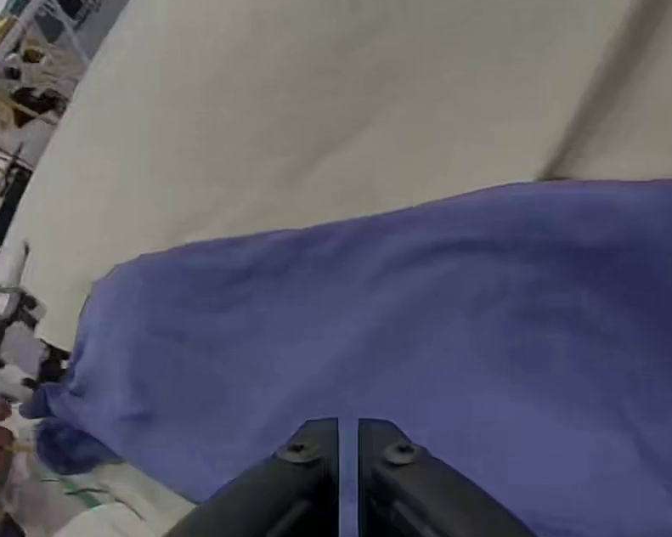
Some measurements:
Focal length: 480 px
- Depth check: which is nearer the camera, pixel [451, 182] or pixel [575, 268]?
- Pixel [575, 268]
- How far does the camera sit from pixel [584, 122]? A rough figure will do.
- 21 centimeters
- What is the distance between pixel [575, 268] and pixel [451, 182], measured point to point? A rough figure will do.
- 9 centimeters
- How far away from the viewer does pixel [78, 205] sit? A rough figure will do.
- 68 centimeters
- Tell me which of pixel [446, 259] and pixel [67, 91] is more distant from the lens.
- Pixel [67, 91]
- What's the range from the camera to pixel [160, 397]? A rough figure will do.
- 31 centimeters
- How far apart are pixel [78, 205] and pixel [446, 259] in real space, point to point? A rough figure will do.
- 65 centimeters
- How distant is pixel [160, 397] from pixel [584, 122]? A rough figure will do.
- 31 centimeters
